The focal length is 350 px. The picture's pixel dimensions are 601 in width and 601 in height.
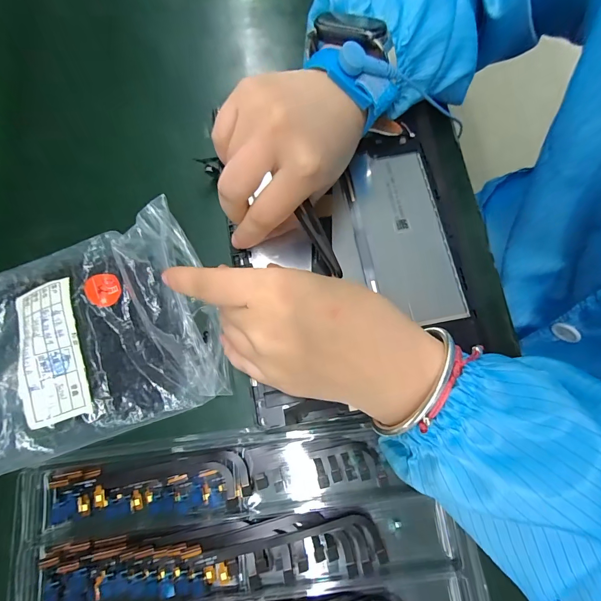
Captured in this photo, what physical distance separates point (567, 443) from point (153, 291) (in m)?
0.235

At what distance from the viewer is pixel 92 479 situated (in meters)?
0.214

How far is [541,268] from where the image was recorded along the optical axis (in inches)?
10.41

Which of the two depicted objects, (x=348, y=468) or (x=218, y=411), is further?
(x=218, y=411)

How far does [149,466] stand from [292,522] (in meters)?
0.096

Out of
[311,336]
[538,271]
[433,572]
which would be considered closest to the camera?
[311,336]

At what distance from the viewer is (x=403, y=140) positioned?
26.0cm

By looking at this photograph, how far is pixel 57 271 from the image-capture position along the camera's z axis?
0.261 metres

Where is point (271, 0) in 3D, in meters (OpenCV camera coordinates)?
(-0.026, -0.285, 0.358)

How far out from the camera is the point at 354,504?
0.199m

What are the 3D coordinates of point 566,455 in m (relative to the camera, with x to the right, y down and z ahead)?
(0.105, 0.061, 0.128)

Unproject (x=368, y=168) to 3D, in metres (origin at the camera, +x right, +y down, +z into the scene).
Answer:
(0.050, -0.094, 0.257)

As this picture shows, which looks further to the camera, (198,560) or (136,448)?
(136,448)

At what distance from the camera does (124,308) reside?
0.249m

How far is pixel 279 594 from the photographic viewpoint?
7.24 inches

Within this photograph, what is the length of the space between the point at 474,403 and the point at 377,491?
0.096m

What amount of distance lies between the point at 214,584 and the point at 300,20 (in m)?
0.453

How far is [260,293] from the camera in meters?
0.169

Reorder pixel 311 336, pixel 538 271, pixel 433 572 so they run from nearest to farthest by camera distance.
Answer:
pixel 311 336 → pixel 433 572 → pixel 538 271

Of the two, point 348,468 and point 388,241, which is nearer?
point 348,468

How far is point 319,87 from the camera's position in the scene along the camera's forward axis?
0.206 meters

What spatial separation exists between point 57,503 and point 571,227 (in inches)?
14.93

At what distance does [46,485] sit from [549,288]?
0.379 meters
